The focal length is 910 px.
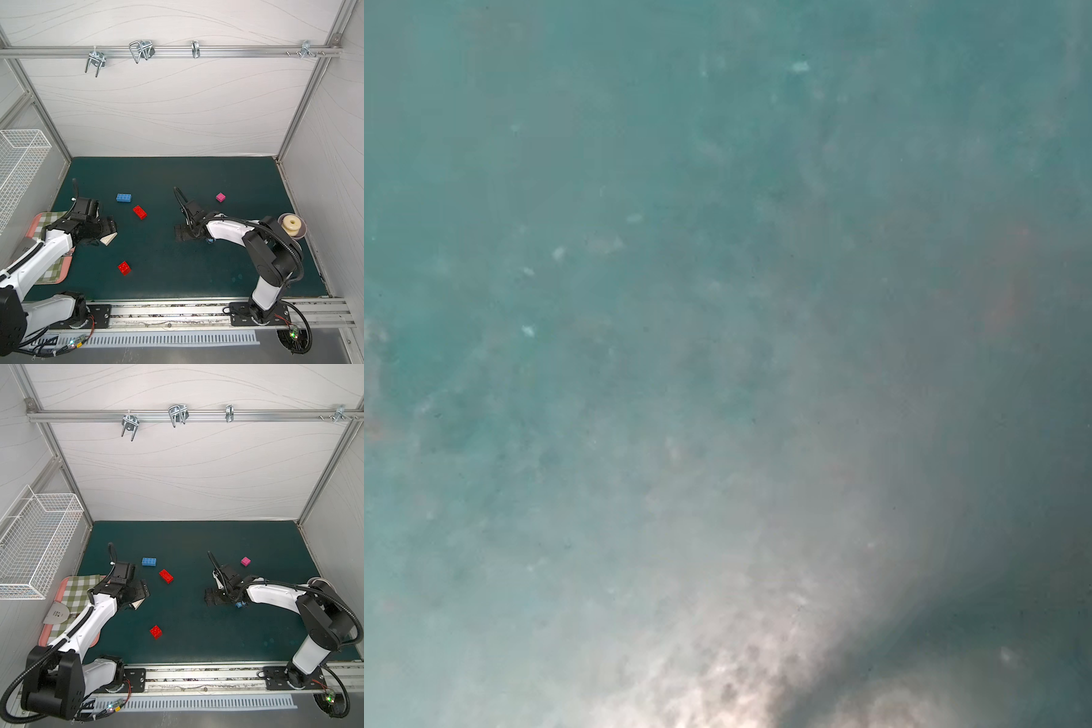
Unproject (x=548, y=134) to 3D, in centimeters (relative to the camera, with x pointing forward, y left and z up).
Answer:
(13.3, 2.1, 2.7)

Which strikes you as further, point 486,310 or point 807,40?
point 486,310

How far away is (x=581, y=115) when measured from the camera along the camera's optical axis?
0.428 ft

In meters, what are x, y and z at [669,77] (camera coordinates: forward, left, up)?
(0.124, 0.006, 0.033)

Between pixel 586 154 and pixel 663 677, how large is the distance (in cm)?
6.4

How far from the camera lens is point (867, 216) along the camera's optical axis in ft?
0.364

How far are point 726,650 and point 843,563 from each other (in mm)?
20

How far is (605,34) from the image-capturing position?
129 mm

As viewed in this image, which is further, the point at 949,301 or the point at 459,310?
the point at 459,310

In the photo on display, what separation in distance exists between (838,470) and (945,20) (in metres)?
0.051

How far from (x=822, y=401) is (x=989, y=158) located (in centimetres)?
3.3

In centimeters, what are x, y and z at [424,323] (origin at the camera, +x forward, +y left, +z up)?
(14.2, 3.9, 0.4)

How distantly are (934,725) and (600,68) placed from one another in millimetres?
88

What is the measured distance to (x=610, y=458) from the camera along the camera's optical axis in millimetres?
128

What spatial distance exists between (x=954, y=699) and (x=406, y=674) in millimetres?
81

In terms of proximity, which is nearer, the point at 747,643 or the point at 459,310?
the point at 747,643

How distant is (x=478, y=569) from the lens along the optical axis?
137 millimetres

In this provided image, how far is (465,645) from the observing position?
0.138 m

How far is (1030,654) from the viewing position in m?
0.100

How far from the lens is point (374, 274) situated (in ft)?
0.479

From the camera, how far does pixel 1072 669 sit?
9.7 centimetres
